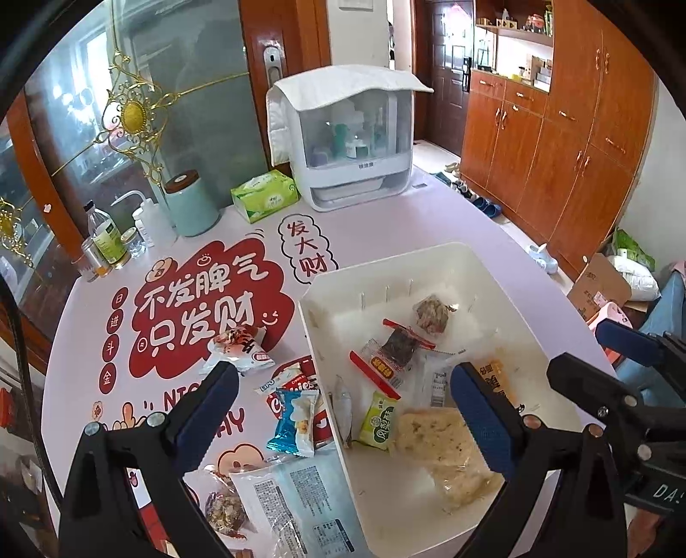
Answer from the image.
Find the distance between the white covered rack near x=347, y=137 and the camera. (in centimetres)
45.3

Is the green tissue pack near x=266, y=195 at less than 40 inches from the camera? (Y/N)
Y

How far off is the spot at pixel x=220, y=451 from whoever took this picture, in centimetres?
26.0

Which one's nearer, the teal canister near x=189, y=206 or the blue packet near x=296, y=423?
blue packet

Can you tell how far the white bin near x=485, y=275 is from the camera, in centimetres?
31.2

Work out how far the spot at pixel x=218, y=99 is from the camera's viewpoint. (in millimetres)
441

